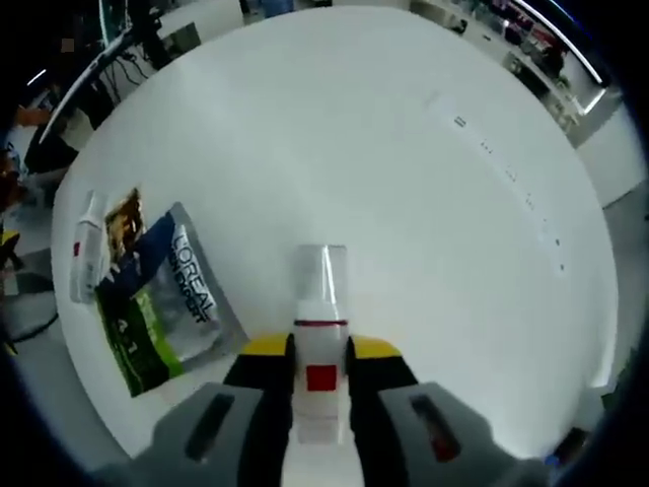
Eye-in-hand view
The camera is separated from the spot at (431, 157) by 157 mm.
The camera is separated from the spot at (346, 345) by 101 mm.
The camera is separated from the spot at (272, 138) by 158 mm.
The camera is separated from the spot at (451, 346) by 119 mm.
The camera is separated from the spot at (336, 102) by 170 mm.
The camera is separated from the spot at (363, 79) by 183 mm.
